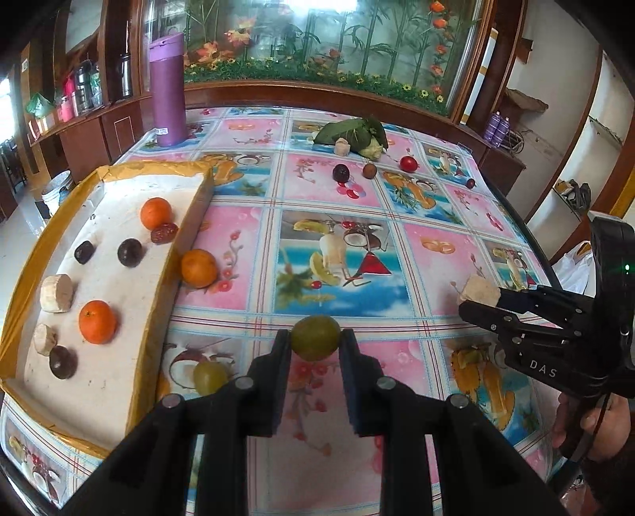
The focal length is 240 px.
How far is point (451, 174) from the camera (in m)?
0.434
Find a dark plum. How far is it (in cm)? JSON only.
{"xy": [340, 173], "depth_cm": 30.5}
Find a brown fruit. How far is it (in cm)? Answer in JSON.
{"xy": [370, 171], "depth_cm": 32.8}
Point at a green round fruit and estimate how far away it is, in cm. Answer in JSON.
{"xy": [316, 338], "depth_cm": 11.3}
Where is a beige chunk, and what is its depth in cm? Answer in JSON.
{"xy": [342, 149], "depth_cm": 36.7}
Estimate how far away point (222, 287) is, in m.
0.195
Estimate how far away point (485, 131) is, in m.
1.014
